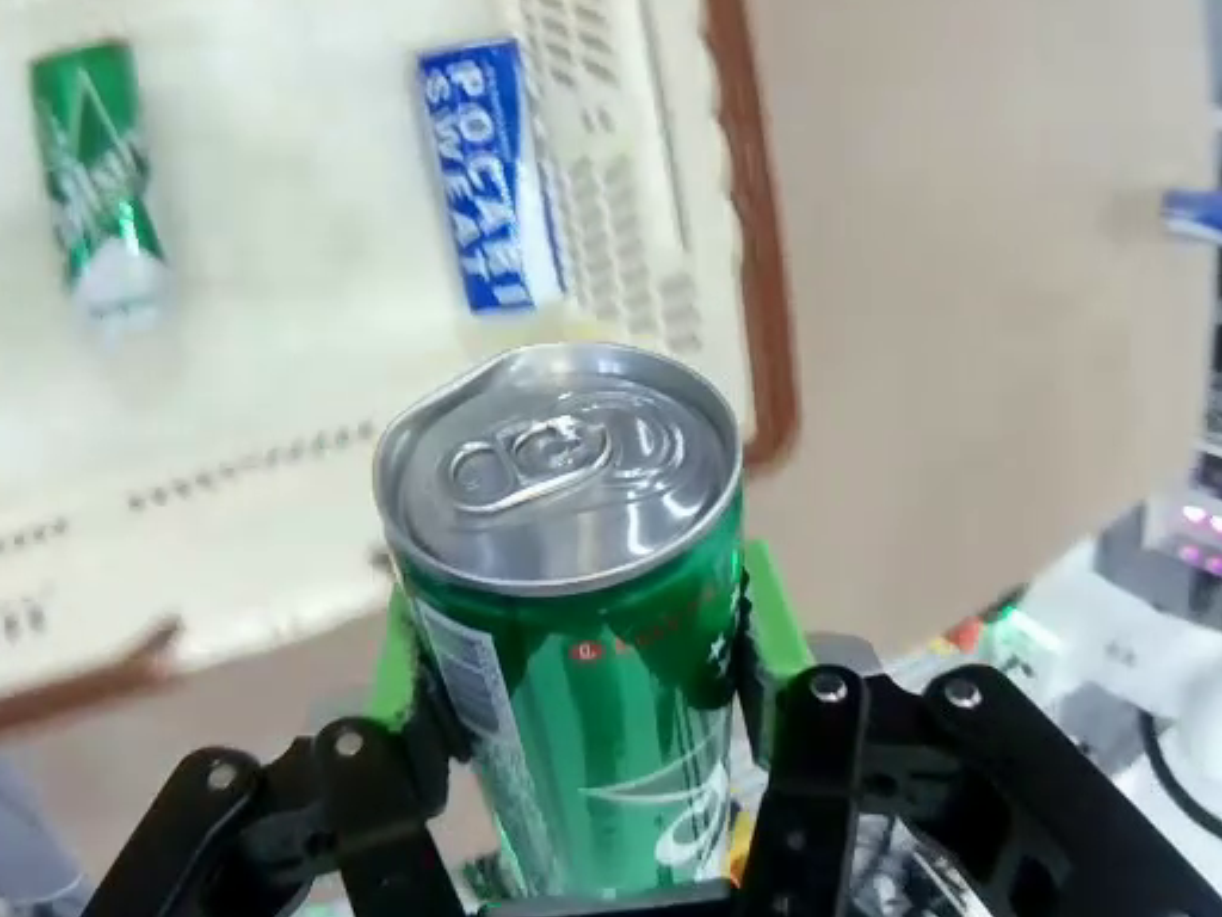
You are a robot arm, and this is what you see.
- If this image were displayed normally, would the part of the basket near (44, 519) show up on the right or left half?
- left
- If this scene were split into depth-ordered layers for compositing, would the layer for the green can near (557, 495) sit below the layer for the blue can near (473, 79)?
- no
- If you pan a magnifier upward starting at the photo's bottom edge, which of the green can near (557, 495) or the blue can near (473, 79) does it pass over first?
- the green can
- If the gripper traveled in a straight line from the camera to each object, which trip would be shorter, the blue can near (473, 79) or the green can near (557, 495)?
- the green can
